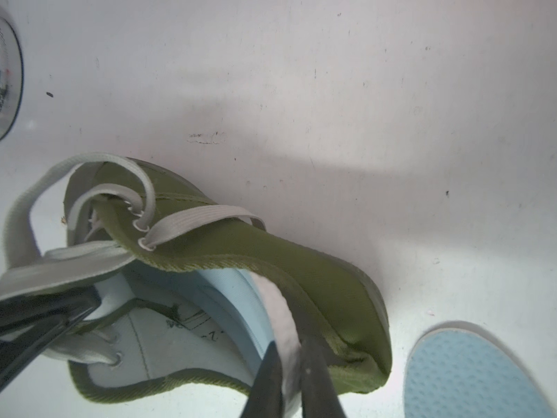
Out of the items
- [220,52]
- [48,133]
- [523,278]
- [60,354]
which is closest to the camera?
[60,354]

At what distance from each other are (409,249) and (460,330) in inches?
2.13

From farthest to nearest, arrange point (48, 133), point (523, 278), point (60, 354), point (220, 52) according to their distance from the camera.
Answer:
point (48, 133), point (220, 52), point (523, 278), point (60, 354)

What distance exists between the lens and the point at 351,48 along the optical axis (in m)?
0.169

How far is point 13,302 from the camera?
92mm

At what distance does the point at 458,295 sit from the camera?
153 millimetres

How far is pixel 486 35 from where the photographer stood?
0.149m

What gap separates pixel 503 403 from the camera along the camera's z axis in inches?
5.69

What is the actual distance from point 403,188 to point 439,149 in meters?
0.030

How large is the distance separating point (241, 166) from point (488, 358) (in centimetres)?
20.1

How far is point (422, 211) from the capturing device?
15.9cm

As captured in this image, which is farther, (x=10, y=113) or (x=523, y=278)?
(x=10, y=113)

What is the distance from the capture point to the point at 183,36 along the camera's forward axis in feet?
0.672

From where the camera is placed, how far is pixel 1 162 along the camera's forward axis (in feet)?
0.911

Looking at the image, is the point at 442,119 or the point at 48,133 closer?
the point at 442,119

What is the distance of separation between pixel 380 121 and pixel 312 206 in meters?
0.071

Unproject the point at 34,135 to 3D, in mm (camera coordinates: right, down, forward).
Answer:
(-284, -80, 260)

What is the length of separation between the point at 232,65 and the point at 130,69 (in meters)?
0.109

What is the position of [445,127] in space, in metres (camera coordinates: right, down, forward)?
(0.105, -0.048, 0.155)

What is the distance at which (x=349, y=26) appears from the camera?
170 millimetres

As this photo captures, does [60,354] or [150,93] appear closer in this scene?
[60,354]

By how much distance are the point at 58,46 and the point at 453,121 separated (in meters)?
0.380

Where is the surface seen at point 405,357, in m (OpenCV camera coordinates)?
(0.086, 0.094, 0.162)
